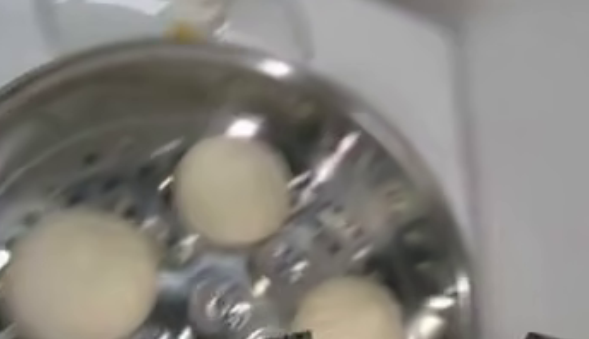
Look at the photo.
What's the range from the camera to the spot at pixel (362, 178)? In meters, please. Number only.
0.428
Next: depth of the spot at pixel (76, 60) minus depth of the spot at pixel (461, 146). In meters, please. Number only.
-0.370
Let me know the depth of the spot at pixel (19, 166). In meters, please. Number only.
0.353
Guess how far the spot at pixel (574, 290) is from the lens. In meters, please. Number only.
0.497
